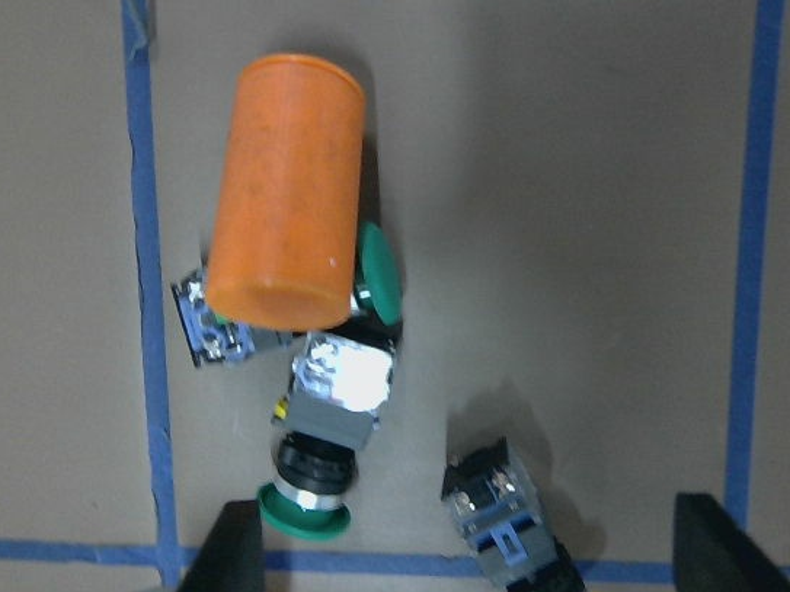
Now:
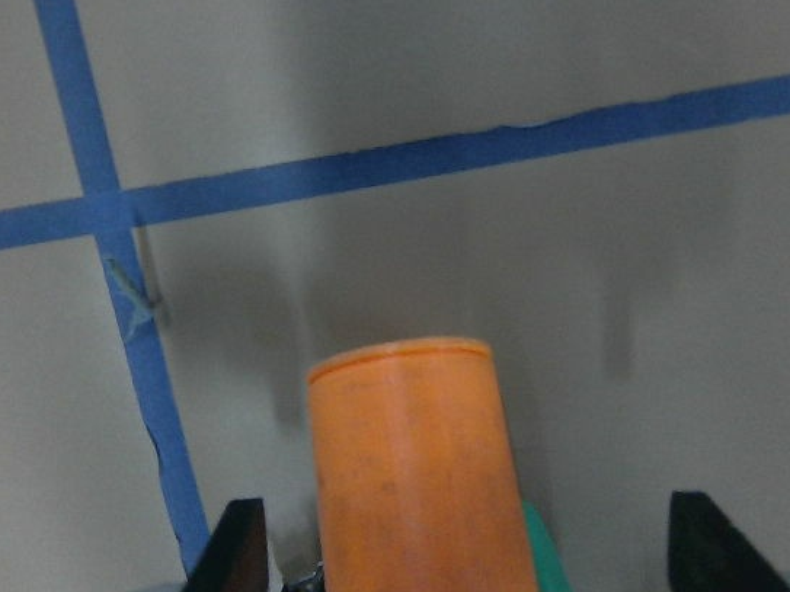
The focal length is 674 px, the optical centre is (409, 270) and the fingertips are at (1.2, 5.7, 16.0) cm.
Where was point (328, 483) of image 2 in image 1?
[233, 133]
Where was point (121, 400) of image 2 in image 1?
[114, 106]
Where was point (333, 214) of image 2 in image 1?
out of view
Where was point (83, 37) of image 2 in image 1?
out of view
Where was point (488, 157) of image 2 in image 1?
out of view
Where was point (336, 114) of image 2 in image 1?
out of view
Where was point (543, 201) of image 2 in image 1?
[426, 13]
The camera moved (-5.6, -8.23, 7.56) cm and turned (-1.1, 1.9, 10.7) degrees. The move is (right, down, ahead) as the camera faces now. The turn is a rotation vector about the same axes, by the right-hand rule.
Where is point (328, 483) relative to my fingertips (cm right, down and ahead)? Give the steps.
Match in image 1: (233, 133)
Lens distortion: small
Without the rotation = (233, 133) rotated by (1.1, -1.9, -10.7) degrees = (184, 156)
Shift in y = 156 - 483 = -327 px
Pixels from centre = 156 - 270 = -114 px
Depth = (focal length * move down - pixels from centre * move ahead) / shift = (674 * (-8.23) - (-114) * 7.56) / (-327) = (-5547.02 - (-861.84)) / (-327) = -4685.18 / (-327) = 14.3 cm
Right of the camera = (x - centre x) * depth / focal length = (328 - 409) * 14.3 / 674 = -1.7 cm
Down from the camera = (y - centre y) * depth / focal length = (483 - 270) * 14.3 / 674 = 4.5 cm
Offset = (right, down, depth) - fingertips = (-1.7, 4.5, 14.3) - (1.2, 5.7, 16.0) = (-2.9, -1.2, -1.7) cm
Between the fingers? maybe
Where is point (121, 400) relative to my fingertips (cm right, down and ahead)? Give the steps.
Match in image 1: (114, 106)
Lens distortion: small
Without the rotation = (114, 106) rotated by (1.1, -1.9, -10.7) degrees = (59, 151)
Shift in y = 151 - 400 = -249 px
Pixels from centre = 151 - 270 = -119 px
Depth = (focal length * move down - pixels from centre * move ahead) / shift = (674 * (-8.23) - (-119) * 7.56) / (-249) = (-5547.02 - (-899.64)) / (-249) = -4647.38 / (-249) = 18.7 cm
Right of the camera = (x - centre x) * depth / focal length = (121 - 409) * 18.7 / 674 = -8.0 cm
Down from the camera = (y - centre y) * depth / focal length = (400 - 270) * 18.7 / 674 = 3.6 cm
Offset = (right, down, depth) - fingertips = (-8.0, 3.6, 18.7) - (1.2, 5.7, 16.0) = (-9.2, -2.1, 2.7) cm
Between the fingers? no
